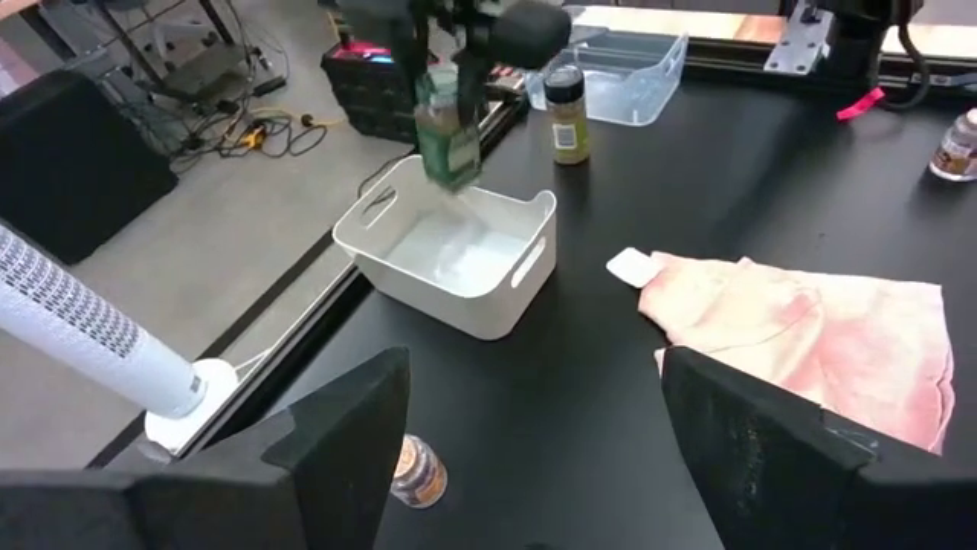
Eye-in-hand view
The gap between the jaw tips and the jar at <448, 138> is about 13.2 in.
